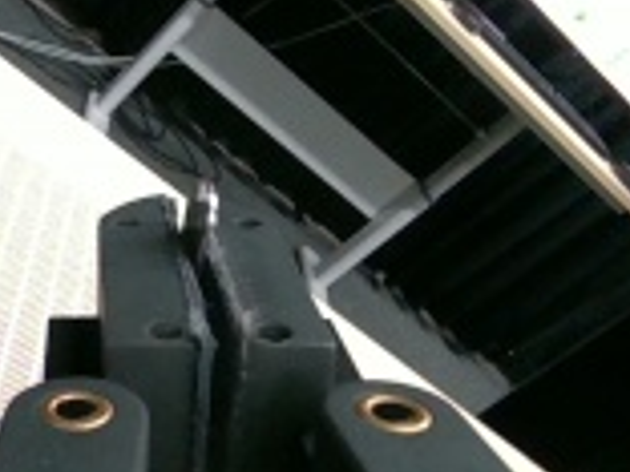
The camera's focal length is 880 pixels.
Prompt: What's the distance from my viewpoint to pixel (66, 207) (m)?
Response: 0.39 m

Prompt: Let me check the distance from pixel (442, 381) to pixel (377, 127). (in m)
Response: 0.75 m

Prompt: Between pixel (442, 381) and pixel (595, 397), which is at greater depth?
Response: Pixel (442, 381)

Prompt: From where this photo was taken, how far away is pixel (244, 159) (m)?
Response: 2.63 m

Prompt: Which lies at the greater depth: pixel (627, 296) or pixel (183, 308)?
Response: Pixel (627, 296)

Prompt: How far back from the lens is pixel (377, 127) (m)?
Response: 2.44 m

